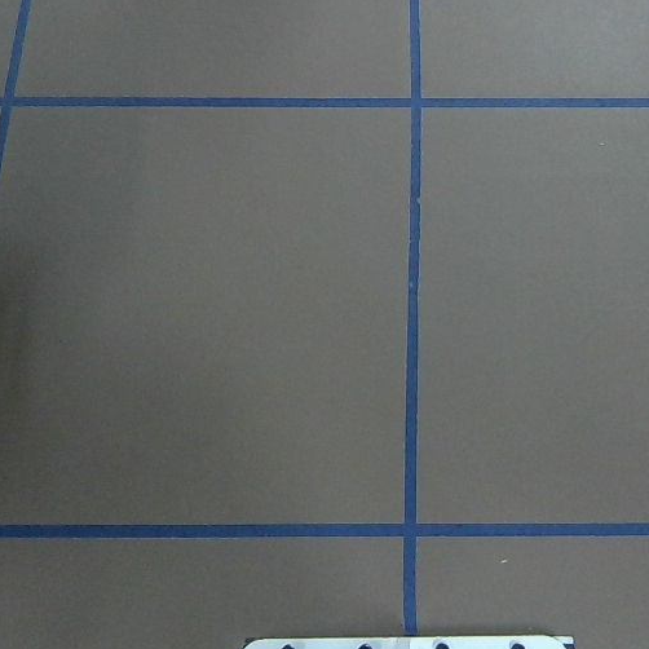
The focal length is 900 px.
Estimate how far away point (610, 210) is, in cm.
86.1
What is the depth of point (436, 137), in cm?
89.1
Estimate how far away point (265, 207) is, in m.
0.86
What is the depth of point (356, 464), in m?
0.78
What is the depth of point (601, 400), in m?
0.80
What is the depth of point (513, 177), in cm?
87.7
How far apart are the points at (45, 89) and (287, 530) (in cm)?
49.0
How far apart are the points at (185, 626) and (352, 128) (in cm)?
46.2
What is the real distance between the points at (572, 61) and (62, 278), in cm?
53.6
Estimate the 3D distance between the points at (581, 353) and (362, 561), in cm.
26.0
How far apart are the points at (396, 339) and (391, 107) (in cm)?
23.3
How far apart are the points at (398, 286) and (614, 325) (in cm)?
20.1
